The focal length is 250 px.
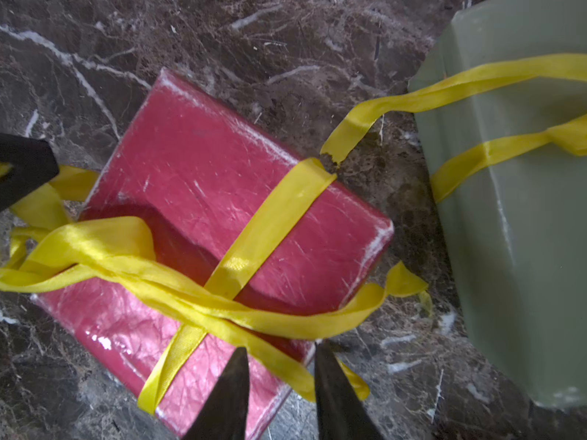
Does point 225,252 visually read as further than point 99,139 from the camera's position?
No

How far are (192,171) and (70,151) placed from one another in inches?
6.89

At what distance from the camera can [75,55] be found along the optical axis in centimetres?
20.4

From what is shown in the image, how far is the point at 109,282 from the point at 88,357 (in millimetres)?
138

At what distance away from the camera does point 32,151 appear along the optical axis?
10.8 centimetres

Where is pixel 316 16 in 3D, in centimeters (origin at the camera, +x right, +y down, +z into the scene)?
(1.7, -14.5, 18.9)

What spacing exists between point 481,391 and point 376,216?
0.509 feet

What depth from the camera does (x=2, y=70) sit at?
0.690ft

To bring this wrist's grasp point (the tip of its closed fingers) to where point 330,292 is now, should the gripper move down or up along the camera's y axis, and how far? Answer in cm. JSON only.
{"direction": "up", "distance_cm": 2.2}

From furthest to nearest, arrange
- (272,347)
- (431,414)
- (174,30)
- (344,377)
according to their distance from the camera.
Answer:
(174,30) > (431,414) > (272,347) > (344,377)

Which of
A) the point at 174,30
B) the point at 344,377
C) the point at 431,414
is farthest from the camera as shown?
the point at 174,30

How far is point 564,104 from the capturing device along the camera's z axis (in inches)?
4.35

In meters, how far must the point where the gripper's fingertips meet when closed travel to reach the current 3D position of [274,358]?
0.008

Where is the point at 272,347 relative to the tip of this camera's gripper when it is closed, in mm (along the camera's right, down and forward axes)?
(-4, -1, 7)

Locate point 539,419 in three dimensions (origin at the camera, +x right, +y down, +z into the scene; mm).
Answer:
(158, 120, 169)

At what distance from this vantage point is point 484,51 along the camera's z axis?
11.6 centimetres

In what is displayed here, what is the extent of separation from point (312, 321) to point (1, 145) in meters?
0.15

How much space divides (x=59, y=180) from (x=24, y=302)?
158 mm

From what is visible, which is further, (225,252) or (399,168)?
(399,168)

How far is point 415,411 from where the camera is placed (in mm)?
174

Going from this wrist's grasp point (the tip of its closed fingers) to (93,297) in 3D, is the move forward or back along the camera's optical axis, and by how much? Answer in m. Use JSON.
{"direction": "forward", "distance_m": 0.019}

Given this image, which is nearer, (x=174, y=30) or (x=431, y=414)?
(x=431, y=414)

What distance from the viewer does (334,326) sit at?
0.10 metres

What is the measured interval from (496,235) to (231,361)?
0.12 m

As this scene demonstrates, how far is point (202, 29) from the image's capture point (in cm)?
19.6

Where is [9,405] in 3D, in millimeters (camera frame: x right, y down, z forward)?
(-245, 149, 200)

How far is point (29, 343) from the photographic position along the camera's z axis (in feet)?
0.66
